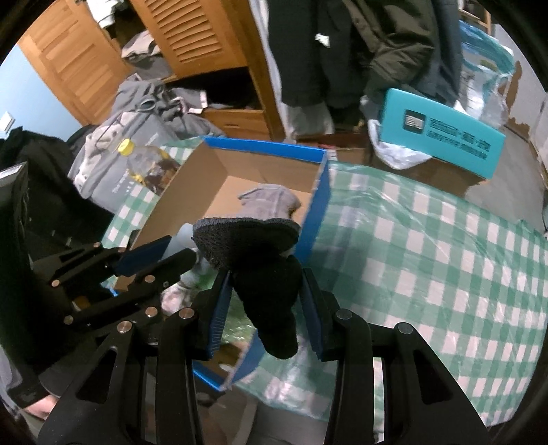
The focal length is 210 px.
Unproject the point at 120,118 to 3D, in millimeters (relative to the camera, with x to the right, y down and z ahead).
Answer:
(-477, -339, 511)

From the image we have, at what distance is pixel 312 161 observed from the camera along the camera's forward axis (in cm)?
27.9

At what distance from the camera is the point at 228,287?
10.8cm

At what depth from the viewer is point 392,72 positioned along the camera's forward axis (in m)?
0.296

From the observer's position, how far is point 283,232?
4.36 inches

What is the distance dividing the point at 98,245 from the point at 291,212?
10.67 inches

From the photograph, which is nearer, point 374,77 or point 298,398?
point 298,398

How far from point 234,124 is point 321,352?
972mm

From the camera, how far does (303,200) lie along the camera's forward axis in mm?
357

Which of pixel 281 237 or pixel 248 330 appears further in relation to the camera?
pixel 248 330

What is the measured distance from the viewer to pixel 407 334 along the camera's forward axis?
0.058 m

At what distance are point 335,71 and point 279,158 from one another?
1.106ft

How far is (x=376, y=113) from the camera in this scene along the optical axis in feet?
1.526

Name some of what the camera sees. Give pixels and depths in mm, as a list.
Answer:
- black sock (260,260): 110 mm
- green-checked tablecloth (428,246): 263 mm

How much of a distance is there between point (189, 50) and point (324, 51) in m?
0.513

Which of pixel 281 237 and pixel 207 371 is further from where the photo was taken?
pixel 207 371

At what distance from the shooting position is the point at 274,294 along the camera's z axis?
103 millimetres

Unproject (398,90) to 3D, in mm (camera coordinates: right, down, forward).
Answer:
(284, -280, 321)
